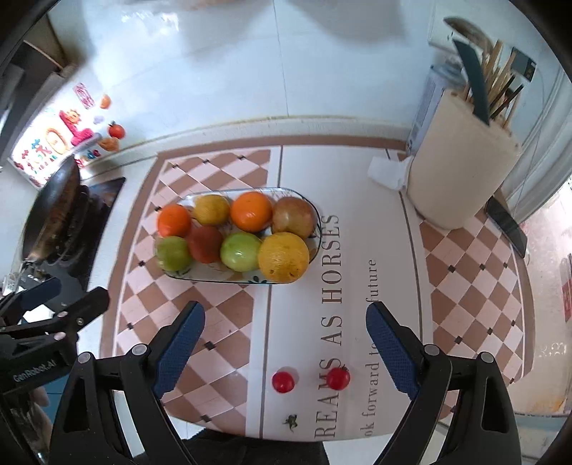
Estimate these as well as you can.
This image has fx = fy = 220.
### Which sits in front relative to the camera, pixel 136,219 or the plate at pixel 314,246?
The plate at pixel 314,246.

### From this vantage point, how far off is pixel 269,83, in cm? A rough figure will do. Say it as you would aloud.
Thirty-four centimetres.

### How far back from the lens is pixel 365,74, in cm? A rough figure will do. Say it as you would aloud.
Thirty centimetres.

